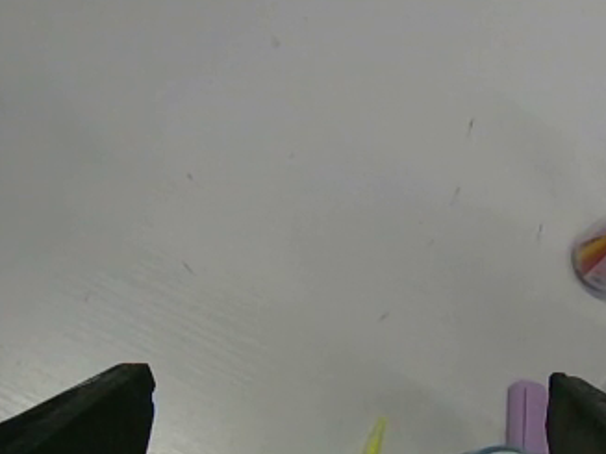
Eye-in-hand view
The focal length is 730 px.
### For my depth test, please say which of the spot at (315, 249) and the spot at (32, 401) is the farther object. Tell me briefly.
The spot at (315, 249), it's more distant.

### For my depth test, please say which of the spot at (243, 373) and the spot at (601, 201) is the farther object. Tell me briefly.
The spot at (601, 201), it's more distant.

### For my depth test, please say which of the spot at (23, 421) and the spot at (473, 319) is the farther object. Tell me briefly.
The spot at (473, 319), it's more distant.

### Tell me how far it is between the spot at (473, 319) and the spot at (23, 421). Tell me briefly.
~0.362 metres

